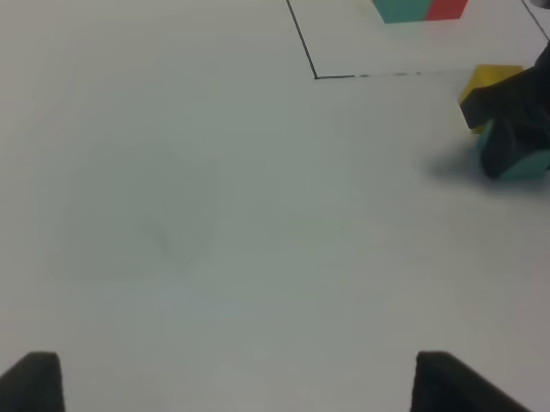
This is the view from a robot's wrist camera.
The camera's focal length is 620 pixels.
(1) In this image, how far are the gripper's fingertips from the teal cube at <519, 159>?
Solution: 37.9 cm
